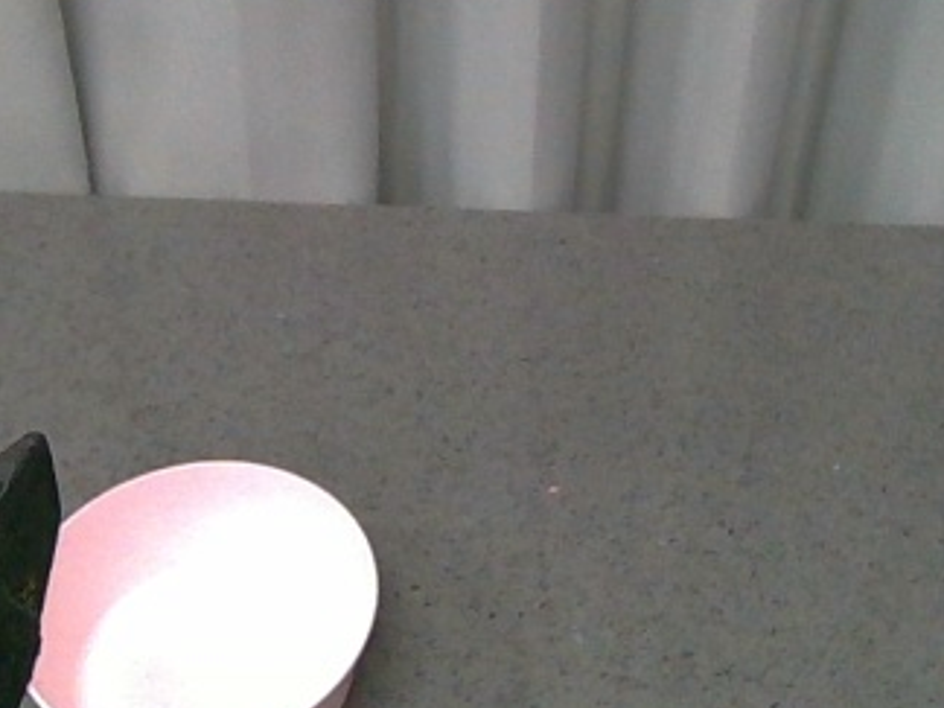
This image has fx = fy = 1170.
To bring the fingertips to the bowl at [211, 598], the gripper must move 8.7 cm left, 28.5 cm down and 23.3 cm forward.
